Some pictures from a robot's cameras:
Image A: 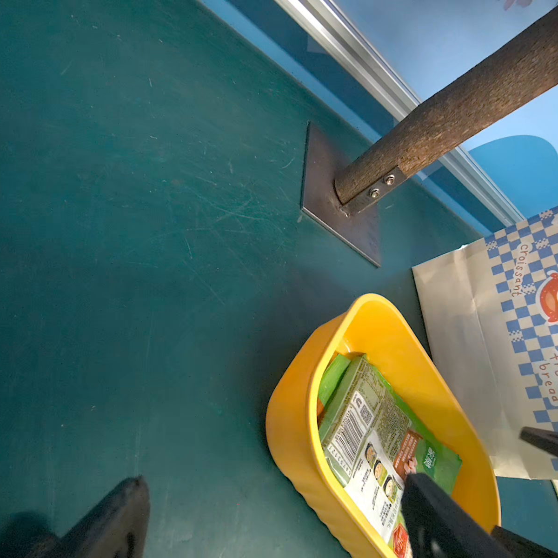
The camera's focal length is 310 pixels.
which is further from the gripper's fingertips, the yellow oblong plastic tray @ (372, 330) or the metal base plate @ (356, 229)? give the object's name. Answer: the metal base plate
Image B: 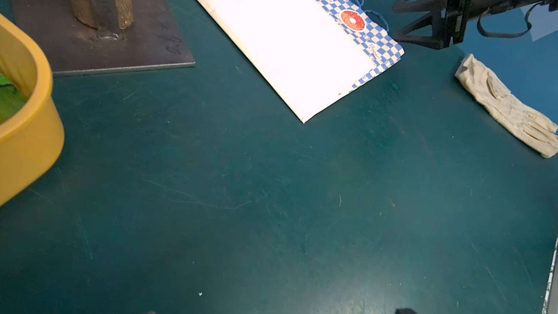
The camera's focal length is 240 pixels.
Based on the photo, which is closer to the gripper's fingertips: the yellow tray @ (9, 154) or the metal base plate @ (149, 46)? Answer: the yellow tray
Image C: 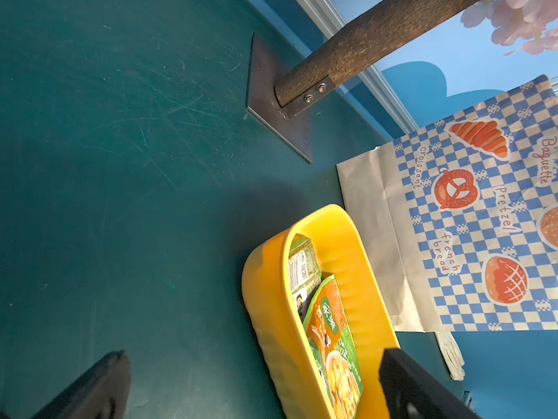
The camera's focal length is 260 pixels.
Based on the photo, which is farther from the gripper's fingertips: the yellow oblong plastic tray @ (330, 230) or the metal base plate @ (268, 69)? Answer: the metal base plate
